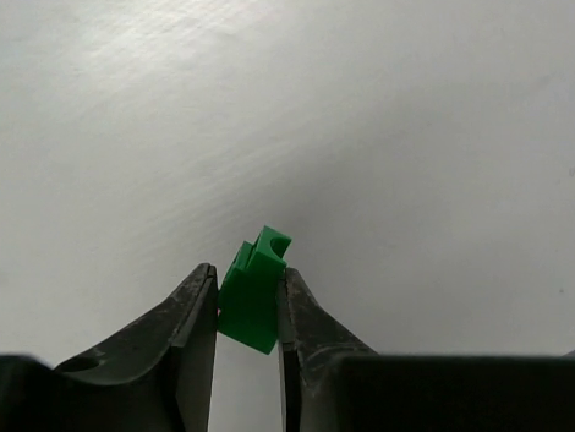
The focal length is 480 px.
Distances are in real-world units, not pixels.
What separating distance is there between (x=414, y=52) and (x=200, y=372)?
0.637 ft

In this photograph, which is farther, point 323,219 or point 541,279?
point 541,279

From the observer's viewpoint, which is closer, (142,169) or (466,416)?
(466,416)

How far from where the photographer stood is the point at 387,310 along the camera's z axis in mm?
276

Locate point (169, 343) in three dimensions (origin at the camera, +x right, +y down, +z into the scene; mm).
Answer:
(-21, 23, 85)

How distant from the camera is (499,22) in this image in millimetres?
242

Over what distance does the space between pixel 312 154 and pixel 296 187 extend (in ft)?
0.062

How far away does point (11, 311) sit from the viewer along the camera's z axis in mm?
255

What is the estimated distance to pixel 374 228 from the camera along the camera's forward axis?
263mm

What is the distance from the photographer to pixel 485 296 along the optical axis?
27.9 cm

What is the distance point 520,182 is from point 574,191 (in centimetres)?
3.2

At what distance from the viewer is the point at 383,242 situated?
0.871 feet

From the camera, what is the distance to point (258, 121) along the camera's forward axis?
0.243m

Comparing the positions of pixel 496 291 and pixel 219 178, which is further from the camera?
pixel 496 291

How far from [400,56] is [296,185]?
0.269ft

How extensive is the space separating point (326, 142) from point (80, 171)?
12.7 cm

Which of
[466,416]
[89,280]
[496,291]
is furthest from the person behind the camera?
[496,291]

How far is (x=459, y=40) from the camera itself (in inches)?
9.54

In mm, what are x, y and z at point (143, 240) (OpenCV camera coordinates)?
(-77, 13, 252)

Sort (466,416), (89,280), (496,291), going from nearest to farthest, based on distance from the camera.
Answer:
(466,416)
(89,280)
(496,291)

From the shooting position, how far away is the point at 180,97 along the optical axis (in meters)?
0.236

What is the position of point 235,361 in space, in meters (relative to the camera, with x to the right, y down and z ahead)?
(-0.030, 0.084, 0.275)

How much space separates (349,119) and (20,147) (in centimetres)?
16.6
